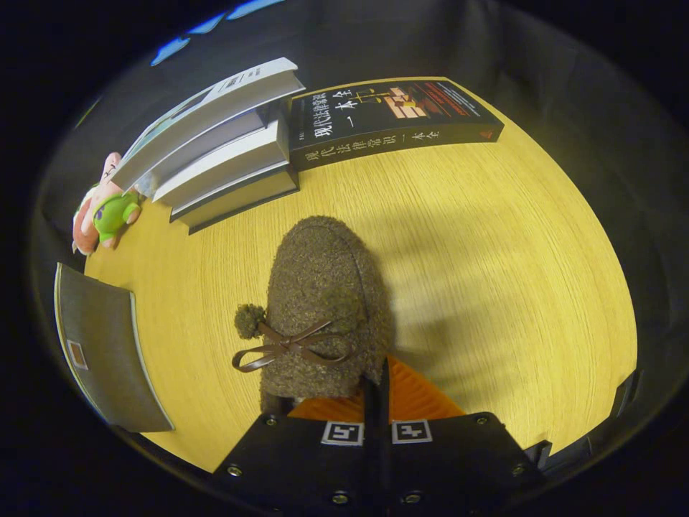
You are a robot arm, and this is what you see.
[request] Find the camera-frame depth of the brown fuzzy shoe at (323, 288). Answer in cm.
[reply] 12.8
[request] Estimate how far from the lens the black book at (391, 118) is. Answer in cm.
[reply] 23.5
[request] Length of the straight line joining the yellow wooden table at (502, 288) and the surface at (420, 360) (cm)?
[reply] 10.3
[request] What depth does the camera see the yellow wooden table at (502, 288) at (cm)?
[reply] 17.3
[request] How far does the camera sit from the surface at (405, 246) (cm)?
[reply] 20.9
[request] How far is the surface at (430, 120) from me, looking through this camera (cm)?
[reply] 22.2
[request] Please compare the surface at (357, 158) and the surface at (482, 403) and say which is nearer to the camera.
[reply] surface at (482, 403)
